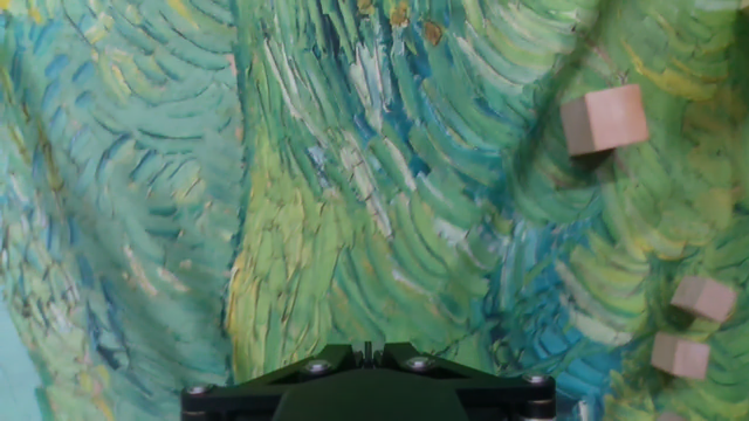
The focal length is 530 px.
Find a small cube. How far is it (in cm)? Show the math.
Position in the image: (703, 297)
Edges: (697, 315), (713, 280)
Size in the image = sqrt((713 - 697)^2 + (315 - 280)^2) = 38 px
Real size ≈ 2.2 cm
Depth = focal length * real size / size in the image = 530 * 2.2 / 38 = 30.7 cm
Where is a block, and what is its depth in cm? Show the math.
Position in the image: (604, 122)
Edges: (598, 92), (610, 149)
Size in the image = sqrt((610 - 598)^2 + (149 - 92)^2) = 58 px
Real size ≈ 3.1 cm
Depth = focal length * real size / size in the image = 530 * 3.1 / 58 = 28.3 cm
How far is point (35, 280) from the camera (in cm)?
27.0
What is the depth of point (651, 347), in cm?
31.4
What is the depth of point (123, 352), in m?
0.28
